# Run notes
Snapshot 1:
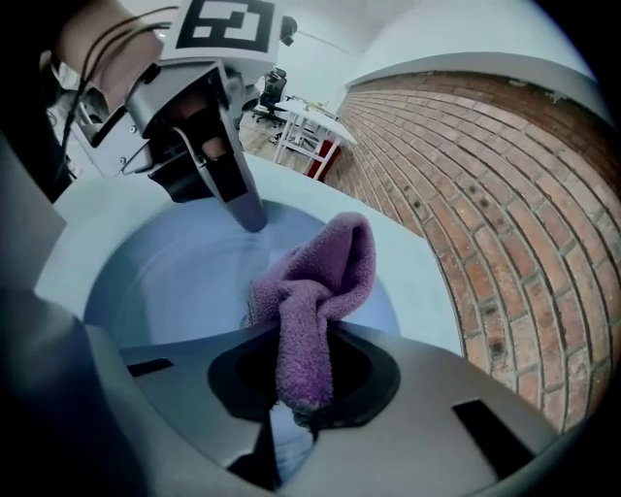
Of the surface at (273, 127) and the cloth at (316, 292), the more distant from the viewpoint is the surface at (273, 127).
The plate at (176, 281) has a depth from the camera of 9cm.
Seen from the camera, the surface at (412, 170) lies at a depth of 51cm.
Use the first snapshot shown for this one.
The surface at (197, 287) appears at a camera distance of 10cm.
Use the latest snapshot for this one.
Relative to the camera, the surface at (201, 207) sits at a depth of 10cm.
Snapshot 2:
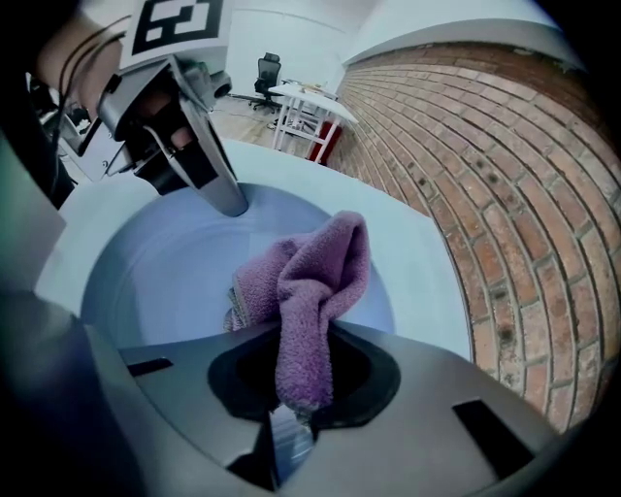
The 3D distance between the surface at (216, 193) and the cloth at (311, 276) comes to 10cm.
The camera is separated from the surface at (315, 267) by 10cm.
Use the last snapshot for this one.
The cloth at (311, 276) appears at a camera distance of 10cm.
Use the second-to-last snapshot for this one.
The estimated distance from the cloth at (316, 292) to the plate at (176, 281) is 11cm.
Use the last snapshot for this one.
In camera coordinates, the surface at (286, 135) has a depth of 187cm.
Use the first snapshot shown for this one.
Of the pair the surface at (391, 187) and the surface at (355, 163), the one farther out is the surface at (355, 163).
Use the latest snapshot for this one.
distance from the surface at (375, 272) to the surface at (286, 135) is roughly 245cm
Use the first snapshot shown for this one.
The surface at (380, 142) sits 78cm from the camera.
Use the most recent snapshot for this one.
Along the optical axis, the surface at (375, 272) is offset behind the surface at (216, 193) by 3cm.
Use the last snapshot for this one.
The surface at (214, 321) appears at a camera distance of 10cm.
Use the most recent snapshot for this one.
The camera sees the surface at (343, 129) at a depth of 127cm.
